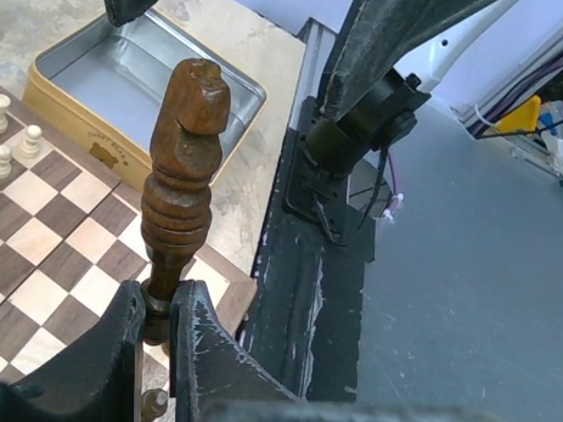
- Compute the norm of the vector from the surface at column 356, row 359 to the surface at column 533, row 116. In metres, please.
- 0.597 m.
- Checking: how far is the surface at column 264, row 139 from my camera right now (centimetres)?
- 59.5 cm.
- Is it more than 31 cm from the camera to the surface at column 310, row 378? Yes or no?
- Yes.
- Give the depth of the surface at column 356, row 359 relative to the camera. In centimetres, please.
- 47.5 cm.
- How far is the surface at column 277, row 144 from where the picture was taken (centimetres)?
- 60.3 cm.
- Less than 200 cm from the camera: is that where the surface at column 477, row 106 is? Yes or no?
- Yes.
